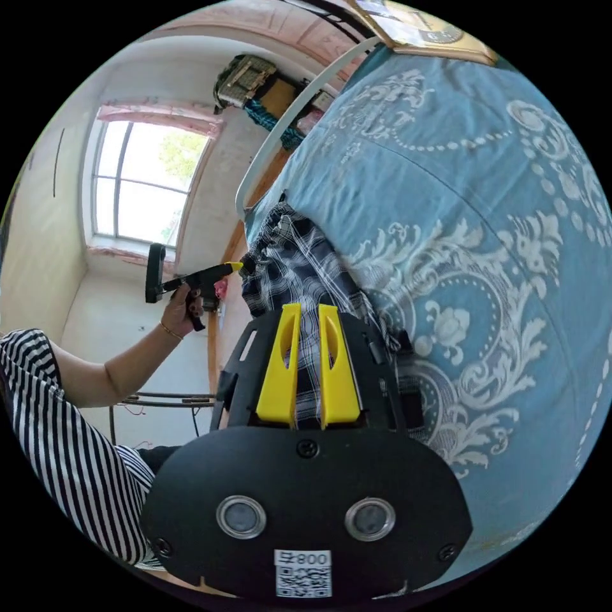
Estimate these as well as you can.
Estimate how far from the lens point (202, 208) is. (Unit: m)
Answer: about 1.952 metres
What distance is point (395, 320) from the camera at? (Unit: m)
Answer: about 0.171 metres
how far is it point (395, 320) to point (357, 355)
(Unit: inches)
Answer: about 4.5 inches
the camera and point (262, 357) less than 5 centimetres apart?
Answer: no
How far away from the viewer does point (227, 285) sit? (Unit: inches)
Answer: about 106.5 inches
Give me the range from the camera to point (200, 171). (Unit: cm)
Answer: about 154.2 centimetres
